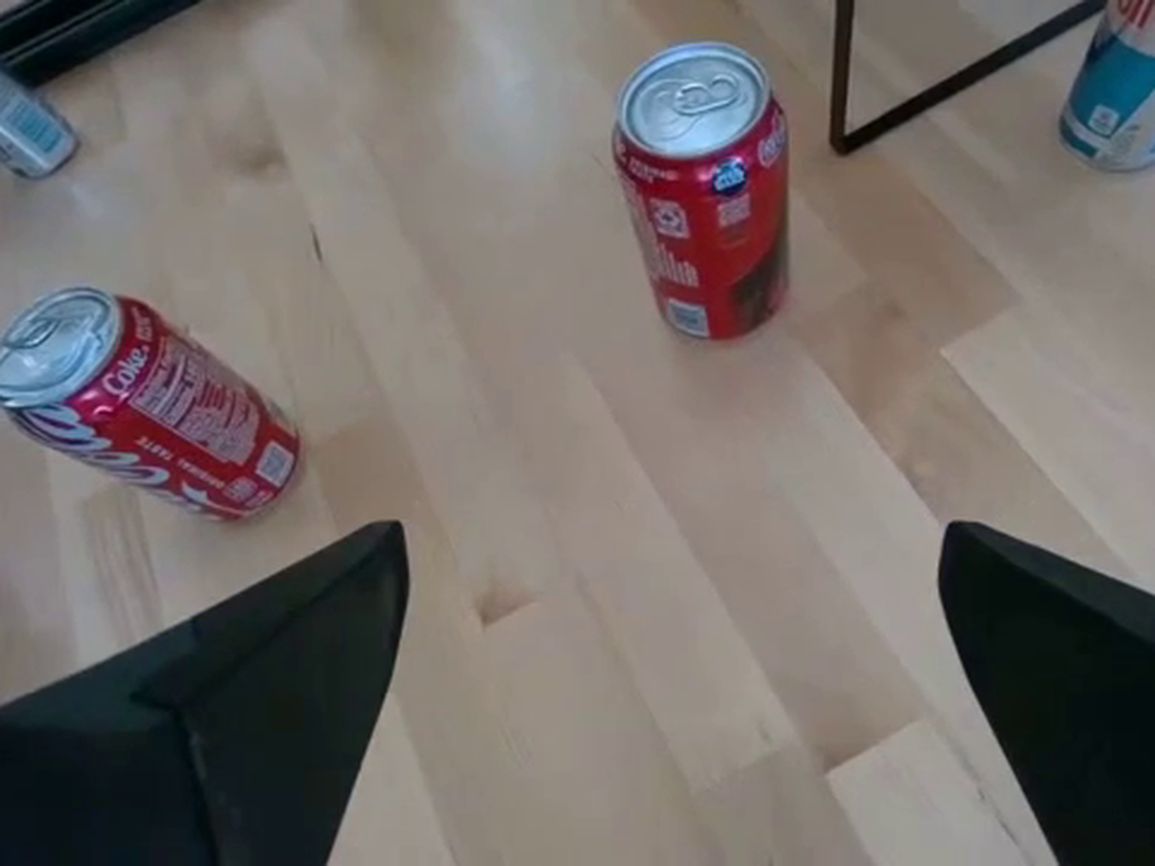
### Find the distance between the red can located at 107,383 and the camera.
0.281 meters

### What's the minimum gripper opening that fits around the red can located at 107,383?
0.061 meters

